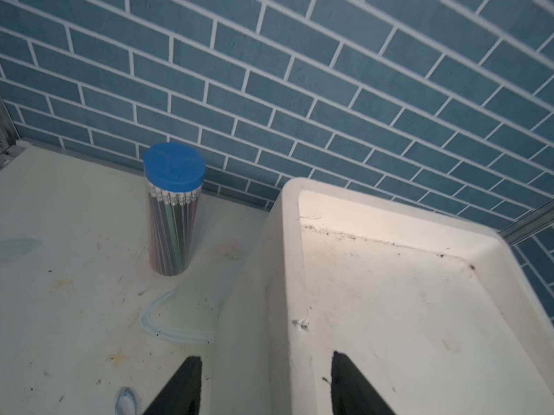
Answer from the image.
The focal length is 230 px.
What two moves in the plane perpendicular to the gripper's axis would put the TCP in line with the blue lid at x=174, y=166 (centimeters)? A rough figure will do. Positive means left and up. [10, 2]
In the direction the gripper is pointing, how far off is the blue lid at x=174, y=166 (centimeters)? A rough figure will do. 20
